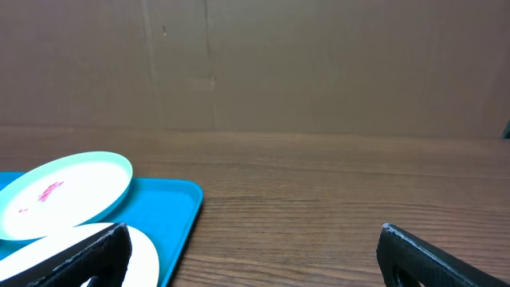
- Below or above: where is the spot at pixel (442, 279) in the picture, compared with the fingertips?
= below
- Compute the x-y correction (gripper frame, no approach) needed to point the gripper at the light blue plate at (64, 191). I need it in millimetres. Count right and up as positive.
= [-297, -166]
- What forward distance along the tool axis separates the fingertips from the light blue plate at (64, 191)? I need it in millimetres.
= 260
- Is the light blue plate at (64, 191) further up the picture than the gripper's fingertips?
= yes
